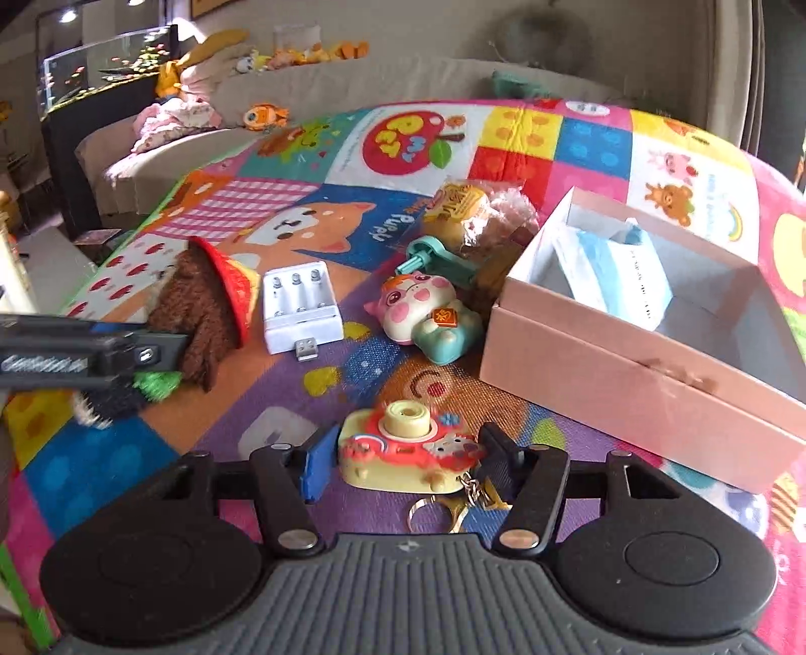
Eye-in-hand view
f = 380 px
In Hebrew reading order, which of the white battery charger or the teal toy would be read first?
Answer:
the teal toy
If image x increased to the left instead, would the x of the wrapped snack minus the x of the white battery charger be negative or positive?
Answer:
negative
Looking at this photo's reflection in a mirror, which side of the picture is the open pink box near x=645, y=348 on, right or left?
Answer:
left
